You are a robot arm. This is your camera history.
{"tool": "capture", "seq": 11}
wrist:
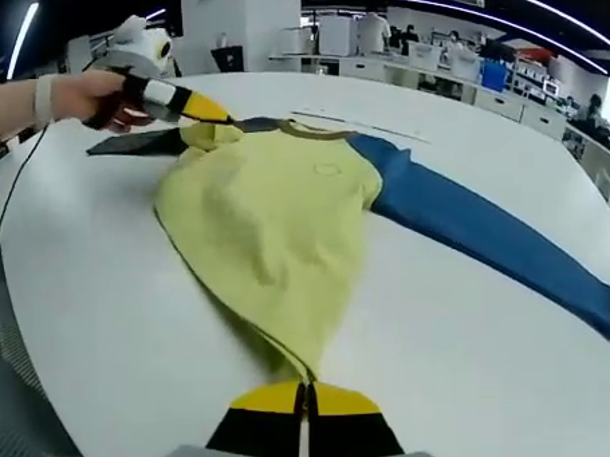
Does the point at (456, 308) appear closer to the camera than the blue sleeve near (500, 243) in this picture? Yep.
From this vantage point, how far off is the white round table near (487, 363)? Roughly 14 cm from the viewpoint.
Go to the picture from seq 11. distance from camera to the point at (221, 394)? Approximately 14 cm.
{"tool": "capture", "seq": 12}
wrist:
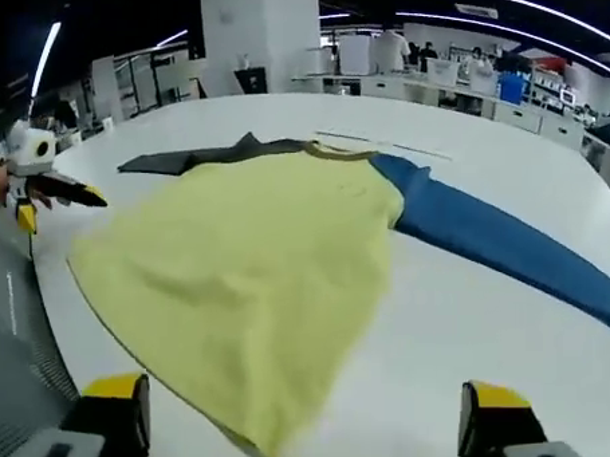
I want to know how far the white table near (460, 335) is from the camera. Approximately 17 cm.
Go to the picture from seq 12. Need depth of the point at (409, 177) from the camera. I'd estimate 35 cm.
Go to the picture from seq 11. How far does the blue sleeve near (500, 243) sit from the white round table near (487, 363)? Approximately 13 cm.
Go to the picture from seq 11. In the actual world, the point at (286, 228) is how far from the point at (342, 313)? 9 cm
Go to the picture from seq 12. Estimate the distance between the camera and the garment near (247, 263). About 25 cm from the camera.
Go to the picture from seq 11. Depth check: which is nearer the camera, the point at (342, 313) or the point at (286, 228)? The point at (342, 313) is closer.
